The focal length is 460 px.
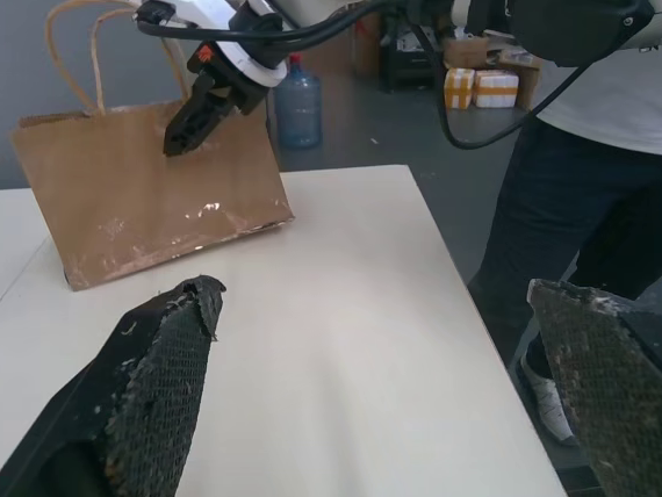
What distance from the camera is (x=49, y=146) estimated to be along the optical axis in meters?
0.353

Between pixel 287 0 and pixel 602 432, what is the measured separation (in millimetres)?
324

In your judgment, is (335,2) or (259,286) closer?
(335,2)

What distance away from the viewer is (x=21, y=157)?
34.5cm

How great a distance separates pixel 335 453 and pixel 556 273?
688mm

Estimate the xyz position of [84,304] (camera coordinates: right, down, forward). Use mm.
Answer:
(-206, 47, 386)

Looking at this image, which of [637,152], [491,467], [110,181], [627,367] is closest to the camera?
[627,367]

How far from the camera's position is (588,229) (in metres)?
0.742

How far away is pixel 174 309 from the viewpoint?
0.265 ft

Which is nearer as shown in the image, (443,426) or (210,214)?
(443,426)

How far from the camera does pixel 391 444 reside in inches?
10.50

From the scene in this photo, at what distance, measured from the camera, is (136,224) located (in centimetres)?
39.3

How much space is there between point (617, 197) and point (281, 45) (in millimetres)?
610

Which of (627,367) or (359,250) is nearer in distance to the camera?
(627,367)

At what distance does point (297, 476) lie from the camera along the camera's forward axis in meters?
0.252

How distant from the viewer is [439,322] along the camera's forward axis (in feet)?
1.149

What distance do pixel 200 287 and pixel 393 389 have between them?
0.232 metres

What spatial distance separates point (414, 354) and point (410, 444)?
0.232ft

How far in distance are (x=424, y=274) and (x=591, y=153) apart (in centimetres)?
41.3

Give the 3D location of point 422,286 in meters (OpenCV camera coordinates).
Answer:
(0.077, 0.032, 0.386)

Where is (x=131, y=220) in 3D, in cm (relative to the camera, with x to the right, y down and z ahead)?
(-16.8, -2.4, 39.1)

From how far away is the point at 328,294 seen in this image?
382mm

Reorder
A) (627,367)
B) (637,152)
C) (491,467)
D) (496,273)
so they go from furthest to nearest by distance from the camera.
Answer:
(496,273) → (637,152) → (491,467) → (627,367)
